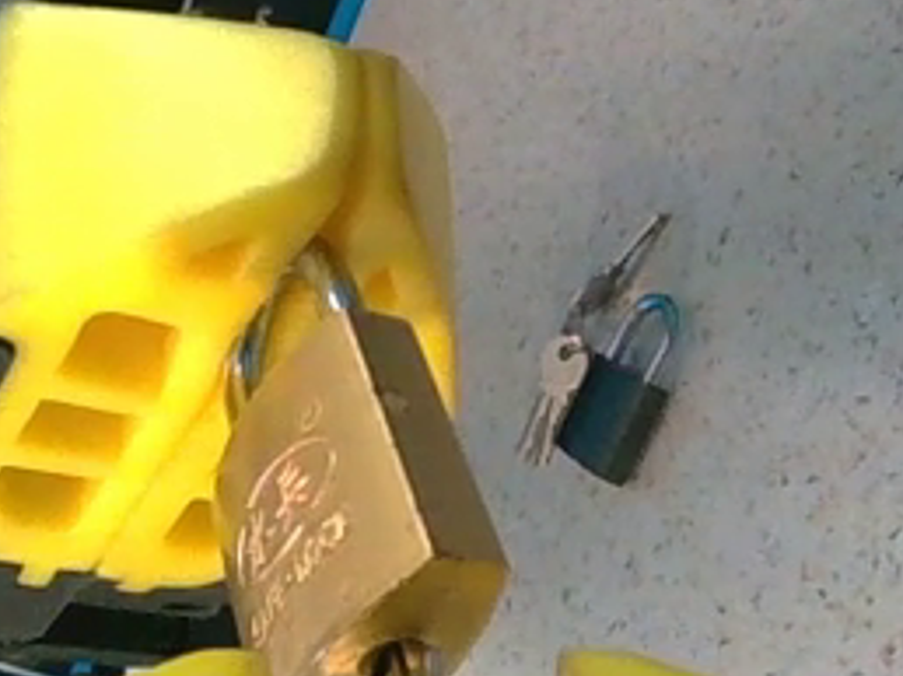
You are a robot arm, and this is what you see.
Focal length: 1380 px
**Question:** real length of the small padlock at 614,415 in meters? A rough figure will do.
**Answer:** 0.05

